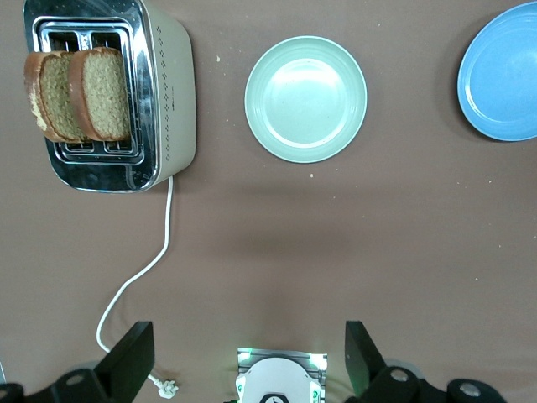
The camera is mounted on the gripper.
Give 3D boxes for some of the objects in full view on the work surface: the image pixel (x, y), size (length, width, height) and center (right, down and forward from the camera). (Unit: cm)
- mint green plate: [305, 97]; [19.4, 19.4, 1.9]; [6.1, -16.5, 54.3] cm

